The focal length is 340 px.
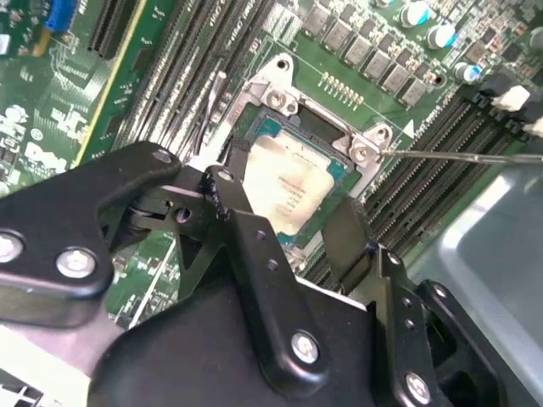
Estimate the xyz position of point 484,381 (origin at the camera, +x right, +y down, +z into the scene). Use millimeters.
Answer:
(57, 48, 89)

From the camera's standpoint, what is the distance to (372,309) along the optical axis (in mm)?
96

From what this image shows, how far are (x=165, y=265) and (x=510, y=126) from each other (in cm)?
18.5

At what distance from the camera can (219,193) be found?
0.103 meters

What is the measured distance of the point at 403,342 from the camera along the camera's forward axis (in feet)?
0.257

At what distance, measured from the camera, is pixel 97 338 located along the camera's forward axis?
6.0 centimetres

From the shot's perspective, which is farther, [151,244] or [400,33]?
[151,244]

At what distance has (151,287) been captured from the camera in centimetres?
19.9

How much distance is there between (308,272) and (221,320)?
0.422ft

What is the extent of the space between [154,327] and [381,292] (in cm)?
6.5

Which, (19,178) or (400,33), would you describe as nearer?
(400,33)

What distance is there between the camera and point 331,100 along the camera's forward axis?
15.2 cm

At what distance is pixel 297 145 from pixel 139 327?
0.112 metres

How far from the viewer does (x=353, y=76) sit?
0.484 feet

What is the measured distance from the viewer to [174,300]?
203 mm

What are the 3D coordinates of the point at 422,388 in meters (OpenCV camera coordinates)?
(0.031, 0.038, 0.068)

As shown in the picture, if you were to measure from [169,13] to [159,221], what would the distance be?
0.284ft

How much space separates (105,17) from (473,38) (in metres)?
0.151

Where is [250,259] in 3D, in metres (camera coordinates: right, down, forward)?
(-0.005, 0.013, 0.078)

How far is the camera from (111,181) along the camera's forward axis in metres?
0.084

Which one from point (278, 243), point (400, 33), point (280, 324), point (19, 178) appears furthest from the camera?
point (19, 178)

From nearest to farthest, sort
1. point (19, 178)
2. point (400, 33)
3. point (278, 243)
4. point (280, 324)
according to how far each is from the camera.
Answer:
point (280, 324) → point (278, 243) → point (400, 33) → point (19, 178)

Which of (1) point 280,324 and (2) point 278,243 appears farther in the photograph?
(2) point 278,243
